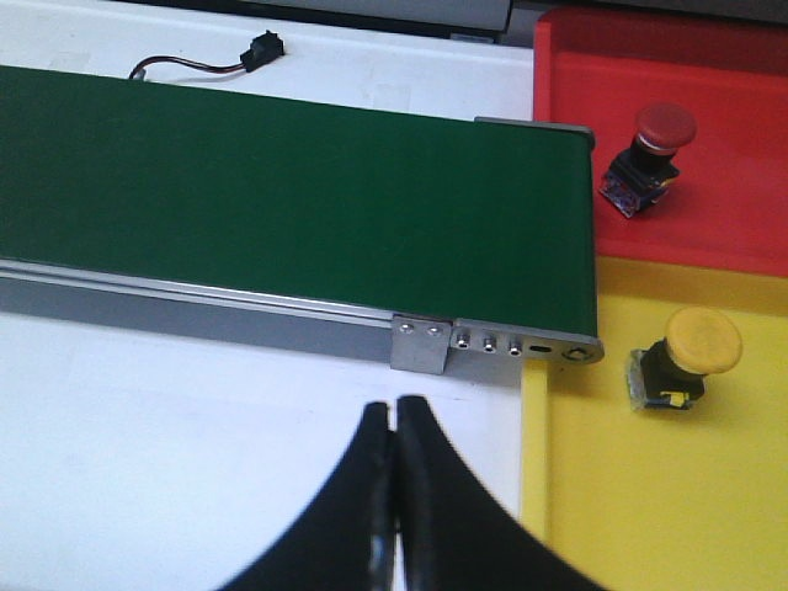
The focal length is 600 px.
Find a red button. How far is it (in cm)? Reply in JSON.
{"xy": [666, 123], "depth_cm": 38.8}
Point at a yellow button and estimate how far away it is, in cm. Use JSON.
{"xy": [704, 341], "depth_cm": 31.2}
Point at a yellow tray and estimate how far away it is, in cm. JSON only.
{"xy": [653, 499], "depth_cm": 33.9}
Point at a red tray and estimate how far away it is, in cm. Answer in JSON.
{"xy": [606, 62], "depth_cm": 53.5}
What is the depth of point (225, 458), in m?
0.355
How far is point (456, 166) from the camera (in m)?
0.380
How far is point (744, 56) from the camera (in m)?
0.517
